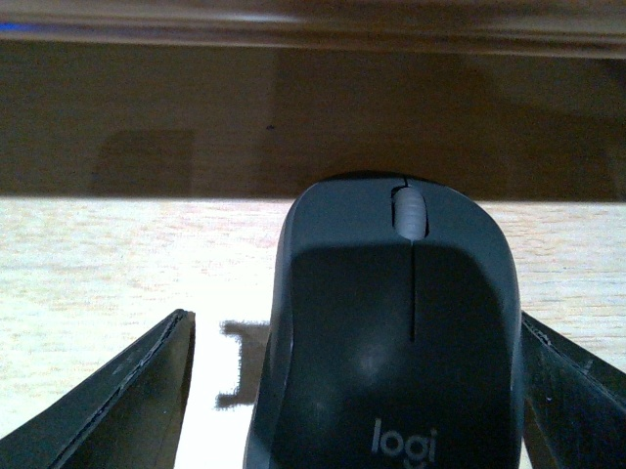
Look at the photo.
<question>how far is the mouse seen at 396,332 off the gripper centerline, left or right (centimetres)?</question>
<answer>right 1.0</answer>
